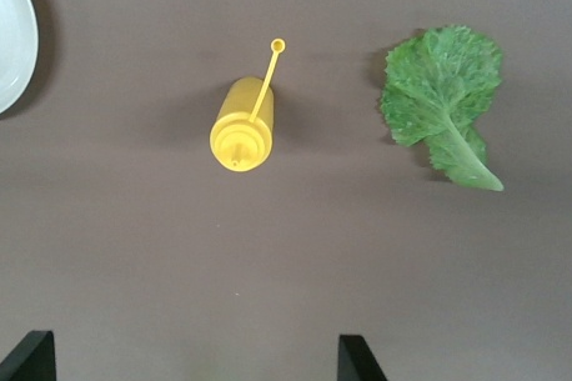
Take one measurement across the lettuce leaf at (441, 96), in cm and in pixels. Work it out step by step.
Physical size ≈ 14.0 cm
Opposite edges: (441, 28), (441, 171)
Apparent size = 171 - 28 = 143 px
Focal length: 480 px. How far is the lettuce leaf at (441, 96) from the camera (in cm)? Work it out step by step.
Distance from the camera = focal length * physical size / apparent size = 480 * 14.0 / 143 = 47.0 cm
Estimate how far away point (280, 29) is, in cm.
46.8
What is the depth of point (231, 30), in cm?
47.2
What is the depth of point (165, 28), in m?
0.476
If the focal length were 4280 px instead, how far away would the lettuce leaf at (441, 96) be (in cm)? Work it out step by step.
Distance from the camera = focal length * physical size / apparent size = 4280 * 14.0 / 143 = 419.0 cm
